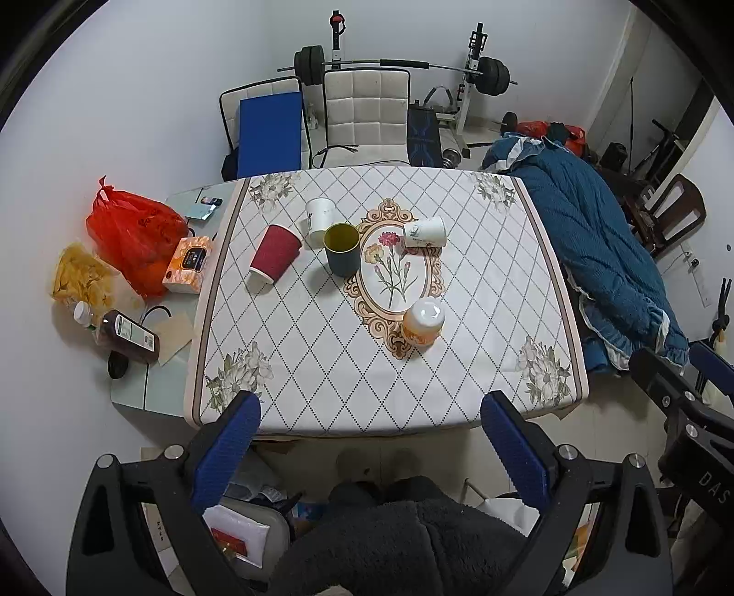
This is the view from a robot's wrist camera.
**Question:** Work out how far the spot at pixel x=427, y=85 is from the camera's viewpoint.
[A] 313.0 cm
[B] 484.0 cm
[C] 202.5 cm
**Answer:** [C] 202.5 cm

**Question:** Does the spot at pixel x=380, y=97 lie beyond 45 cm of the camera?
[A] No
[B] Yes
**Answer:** [B] Yes

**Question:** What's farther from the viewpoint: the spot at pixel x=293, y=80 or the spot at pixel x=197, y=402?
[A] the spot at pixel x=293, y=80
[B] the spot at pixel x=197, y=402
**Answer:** [A] the spot at pixel x=293, y=80

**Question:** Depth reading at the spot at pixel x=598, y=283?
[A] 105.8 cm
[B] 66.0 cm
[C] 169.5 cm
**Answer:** [A] 105.8 cm

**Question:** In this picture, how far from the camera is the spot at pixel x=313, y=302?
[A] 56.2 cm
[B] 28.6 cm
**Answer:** [A] 56.2 cm

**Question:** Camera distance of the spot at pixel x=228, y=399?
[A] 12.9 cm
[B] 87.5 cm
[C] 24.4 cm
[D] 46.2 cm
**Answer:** [D] 46.2 cm

